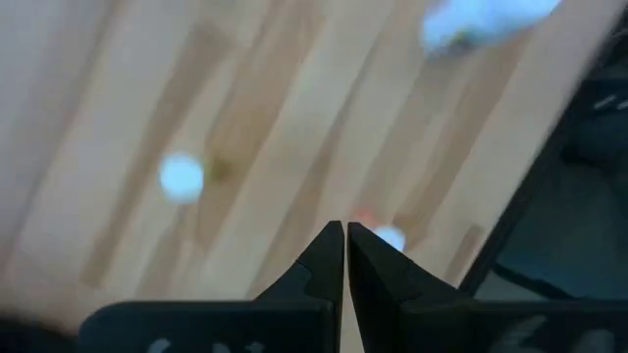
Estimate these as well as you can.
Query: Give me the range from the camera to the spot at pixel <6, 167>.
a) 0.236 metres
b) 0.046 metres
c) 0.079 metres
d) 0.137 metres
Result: a
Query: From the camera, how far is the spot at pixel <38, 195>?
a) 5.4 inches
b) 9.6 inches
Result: b
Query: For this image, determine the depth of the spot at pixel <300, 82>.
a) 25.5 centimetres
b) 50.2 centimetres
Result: a
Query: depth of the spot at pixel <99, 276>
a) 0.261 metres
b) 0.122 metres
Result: a
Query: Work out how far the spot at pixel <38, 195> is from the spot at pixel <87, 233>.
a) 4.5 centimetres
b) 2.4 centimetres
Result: a
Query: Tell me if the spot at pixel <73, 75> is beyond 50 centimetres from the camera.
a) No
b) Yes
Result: a
